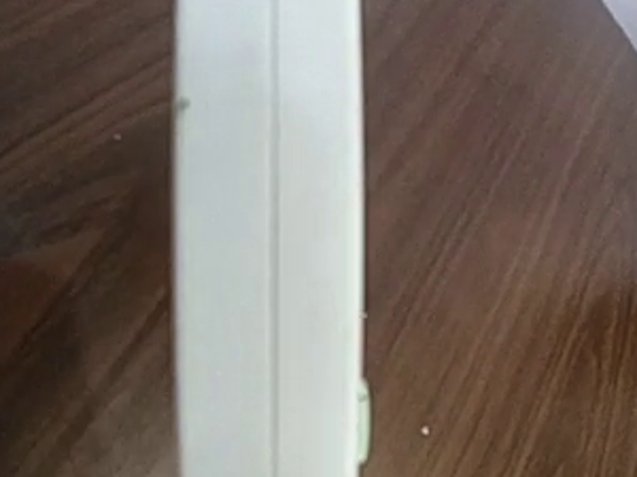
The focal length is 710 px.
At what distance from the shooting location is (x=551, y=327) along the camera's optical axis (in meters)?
0.295

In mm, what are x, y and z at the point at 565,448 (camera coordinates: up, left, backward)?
(-85, -102, -273)

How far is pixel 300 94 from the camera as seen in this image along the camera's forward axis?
0.231 feet

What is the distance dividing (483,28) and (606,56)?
172 millimetres

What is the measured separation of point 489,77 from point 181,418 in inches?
11.88

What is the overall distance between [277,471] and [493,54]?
1.044 ft

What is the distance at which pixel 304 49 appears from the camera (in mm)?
70

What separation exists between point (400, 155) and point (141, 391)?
0.141 meters

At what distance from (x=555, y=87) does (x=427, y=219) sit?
0.175 meters

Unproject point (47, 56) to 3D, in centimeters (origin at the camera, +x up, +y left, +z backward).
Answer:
(5.1, 7.4, -18.2)

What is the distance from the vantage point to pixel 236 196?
7.0cm

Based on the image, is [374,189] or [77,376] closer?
[77,376]

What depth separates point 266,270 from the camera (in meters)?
0.070

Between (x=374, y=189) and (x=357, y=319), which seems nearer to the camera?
(x=357, y=319)

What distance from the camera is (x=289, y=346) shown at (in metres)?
0.070

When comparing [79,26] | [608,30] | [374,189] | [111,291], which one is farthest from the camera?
[608,30]

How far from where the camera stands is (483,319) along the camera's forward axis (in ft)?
0.867

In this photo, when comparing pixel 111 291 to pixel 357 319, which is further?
pixel 111 291

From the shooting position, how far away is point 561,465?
268mm

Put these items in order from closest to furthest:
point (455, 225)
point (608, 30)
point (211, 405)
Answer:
point (211, 405), point (455, 225), point (608, 30)

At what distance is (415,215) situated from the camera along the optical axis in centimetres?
25.9

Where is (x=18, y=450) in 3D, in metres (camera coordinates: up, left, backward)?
(-0.046, 0.065, -0.141)

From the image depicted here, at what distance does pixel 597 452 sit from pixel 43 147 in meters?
0.253
